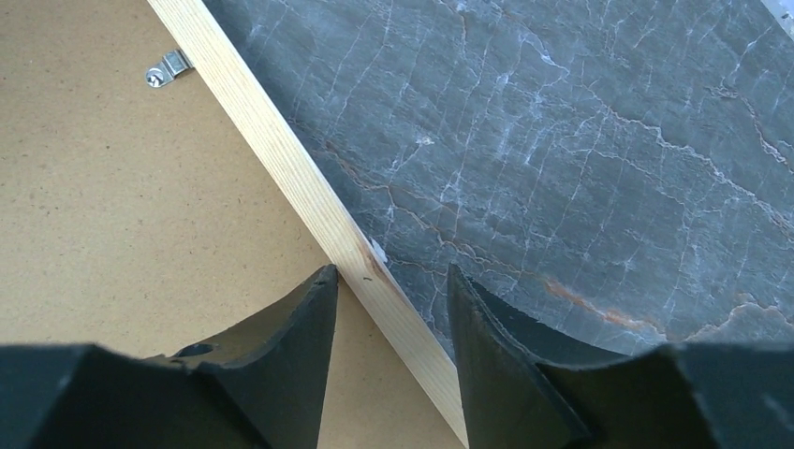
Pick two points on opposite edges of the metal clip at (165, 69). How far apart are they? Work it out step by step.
True span ≈ 1.6 cm
Edge pixels: (148, 82), (184, 56)
Apparent span = √((184 - 148)² + (82 - 56)²) = 44 px
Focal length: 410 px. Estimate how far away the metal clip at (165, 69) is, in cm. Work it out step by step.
Distance from the camera = focal length · true span / apparent span = 410 · 1.6 / 44 = 14.9 cm
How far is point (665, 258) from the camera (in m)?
0.19
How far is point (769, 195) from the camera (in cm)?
19.3
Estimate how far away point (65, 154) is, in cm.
14.5
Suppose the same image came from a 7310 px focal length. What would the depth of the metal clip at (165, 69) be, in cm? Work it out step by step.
Distance from the camera = focal length · true span / apparent span = 7310 · 1.6 / 44 = 265.8 cm
